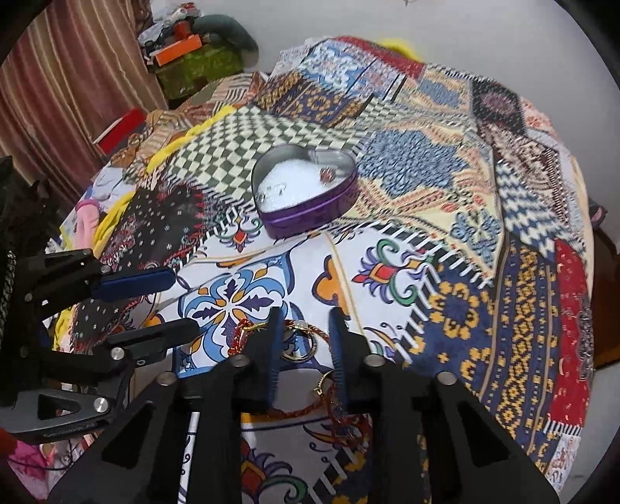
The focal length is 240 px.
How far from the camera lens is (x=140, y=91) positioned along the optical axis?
3.537 feet

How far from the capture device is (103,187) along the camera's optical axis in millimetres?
569

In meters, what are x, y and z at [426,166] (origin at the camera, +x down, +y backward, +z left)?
(-0.096, -0.220, -0.134)

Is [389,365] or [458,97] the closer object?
[389,365]

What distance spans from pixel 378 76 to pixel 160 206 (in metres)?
0.492

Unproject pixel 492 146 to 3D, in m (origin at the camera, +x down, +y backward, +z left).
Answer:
(-0.164, -0.242, -0.282)

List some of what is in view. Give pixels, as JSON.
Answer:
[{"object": "gold ring", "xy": [306, 347]}]

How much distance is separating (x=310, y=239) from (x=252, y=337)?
104 millimetres

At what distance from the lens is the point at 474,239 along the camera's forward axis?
0.504 ft

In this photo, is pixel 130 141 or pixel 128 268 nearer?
pixel 128 268

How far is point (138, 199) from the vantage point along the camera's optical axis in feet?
1.046

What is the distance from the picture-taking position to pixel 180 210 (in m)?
0.246

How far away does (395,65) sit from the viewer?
421 mm

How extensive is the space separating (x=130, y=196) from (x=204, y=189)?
0.419 metres

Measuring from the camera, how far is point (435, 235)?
155mm

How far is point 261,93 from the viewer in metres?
0.422

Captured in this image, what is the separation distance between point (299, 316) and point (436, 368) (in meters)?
0.087

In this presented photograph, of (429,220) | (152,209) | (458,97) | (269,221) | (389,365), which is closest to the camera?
(389,365)
